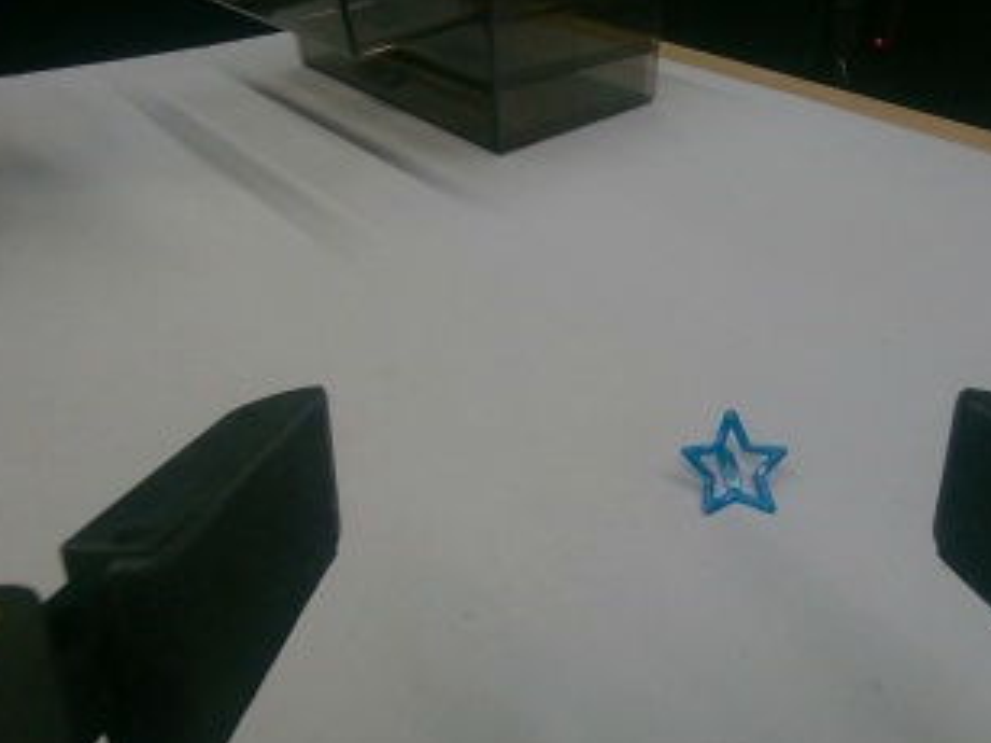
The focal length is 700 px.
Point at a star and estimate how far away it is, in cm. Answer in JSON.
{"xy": [756, 499], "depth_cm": 20.3}
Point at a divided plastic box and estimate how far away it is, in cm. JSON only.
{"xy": [514, 62], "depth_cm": 37.6}
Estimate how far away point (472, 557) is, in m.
0.188
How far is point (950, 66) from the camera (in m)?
1.754
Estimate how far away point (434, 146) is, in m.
0.405
